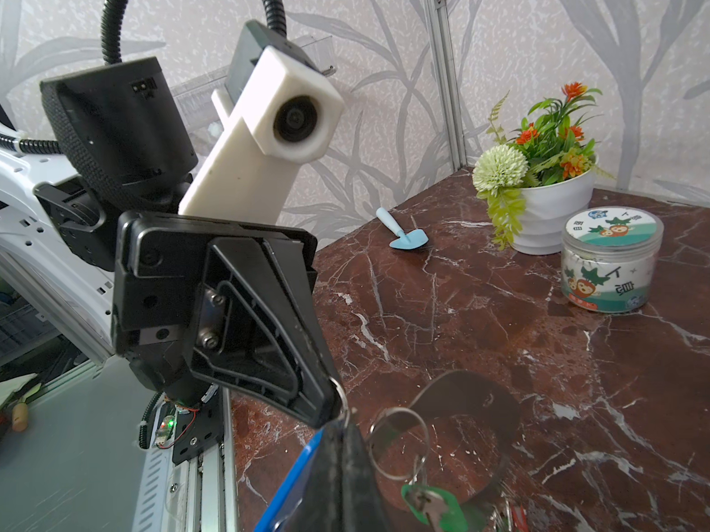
length (the jar) (centimetres) = 12
farther from camera (the jar vs the flower pot) = flower pot
